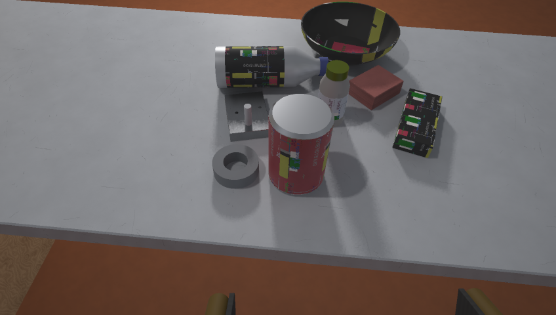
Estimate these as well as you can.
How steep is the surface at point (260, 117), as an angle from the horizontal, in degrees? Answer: 0 deg
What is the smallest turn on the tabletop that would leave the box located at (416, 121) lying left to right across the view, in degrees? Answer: 68 deg
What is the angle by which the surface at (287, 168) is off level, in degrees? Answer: 90 deg
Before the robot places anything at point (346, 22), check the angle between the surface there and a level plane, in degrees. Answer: 44 deg
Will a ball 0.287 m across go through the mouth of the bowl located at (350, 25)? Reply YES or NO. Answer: NO
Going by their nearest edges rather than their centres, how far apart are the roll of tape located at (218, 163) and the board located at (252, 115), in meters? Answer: 0.023 m
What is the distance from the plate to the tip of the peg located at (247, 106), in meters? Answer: 0.033 m
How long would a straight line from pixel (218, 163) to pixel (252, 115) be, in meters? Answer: 0.104 m
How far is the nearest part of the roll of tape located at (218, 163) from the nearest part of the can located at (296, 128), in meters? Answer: 0.013 m
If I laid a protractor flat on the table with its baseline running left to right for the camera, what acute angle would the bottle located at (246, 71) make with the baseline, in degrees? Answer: 3 deg
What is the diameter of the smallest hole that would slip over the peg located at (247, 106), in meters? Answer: 0.010 m
